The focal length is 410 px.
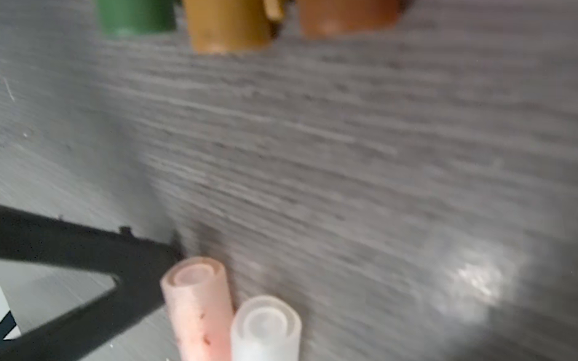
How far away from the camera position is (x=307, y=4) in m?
0.053

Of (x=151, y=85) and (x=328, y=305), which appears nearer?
(x=328, y=305)

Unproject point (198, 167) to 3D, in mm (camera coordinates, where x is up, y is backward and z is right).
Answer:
(3, -109, -21)

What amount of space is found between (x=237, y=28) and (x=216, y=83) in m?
0.026

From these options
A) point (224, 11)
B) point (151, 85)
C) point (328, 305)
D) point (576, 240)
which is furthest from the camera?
point (151, 85)

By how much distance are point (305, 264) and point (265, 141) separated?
0.026 m

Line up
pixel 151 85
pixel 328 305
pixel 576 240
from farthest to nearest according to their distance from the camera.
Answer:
1. pixel 151 85
2. pixel 328 305
3. pixel 576 240

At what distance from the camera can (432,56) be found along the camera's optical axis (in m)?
0.055

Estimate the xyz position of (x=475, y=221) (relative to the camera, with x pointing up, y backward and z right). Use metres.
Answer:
(-0.006, -0.057, 0.027)

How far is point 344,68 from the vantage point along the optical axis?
2.62 inches

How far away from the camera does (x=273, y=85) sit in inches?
3.14

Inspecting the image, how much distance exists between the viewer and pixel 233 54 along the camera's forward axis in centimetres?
8.6

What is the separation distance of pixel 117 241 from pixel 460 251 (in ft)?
0.310

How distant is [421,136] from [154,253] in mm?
91

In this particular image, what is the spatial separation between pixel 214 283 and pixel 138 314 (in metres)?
0.029

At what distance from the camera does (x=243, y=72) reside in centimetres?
8.5

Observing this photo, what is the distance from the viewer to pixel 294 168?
0.083 m

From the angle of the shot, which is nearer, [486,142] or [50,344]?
[486,142]

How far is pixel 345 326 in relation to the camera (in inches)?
3.34

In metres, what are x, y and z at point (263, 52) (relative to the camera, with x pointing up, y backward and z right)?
(0.022, -0.079, -0.004)

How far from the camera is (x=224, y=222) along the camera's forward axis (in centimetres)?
10.8

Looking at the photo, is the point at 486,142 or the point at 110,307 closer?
the point at 486,142

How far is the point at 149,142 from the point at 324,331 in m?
0.069
